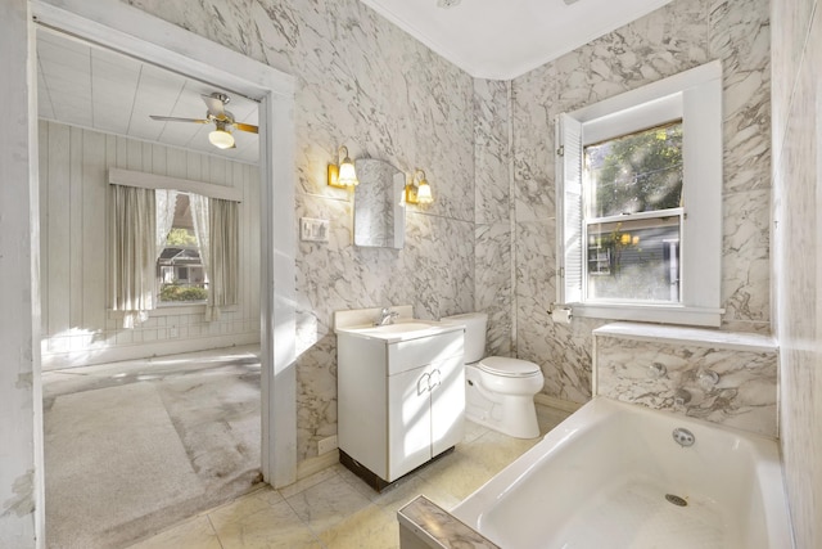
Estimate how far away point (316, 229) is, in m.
1.903
